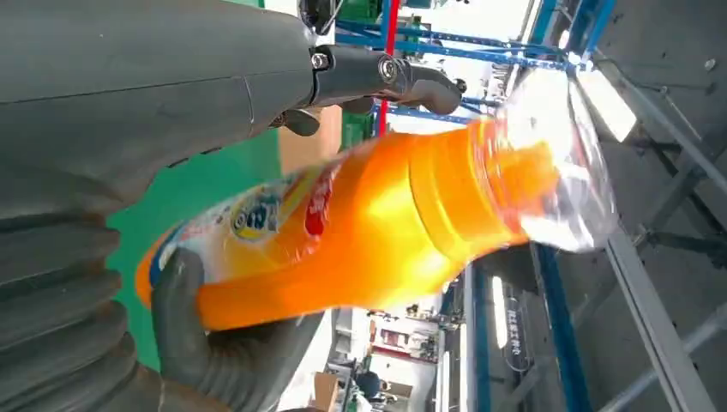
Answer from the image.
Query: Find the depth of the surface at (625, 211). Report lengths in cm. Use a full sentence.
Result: Relative to the camera, the surface at (625, 211) sits at a depth of 339 cm.
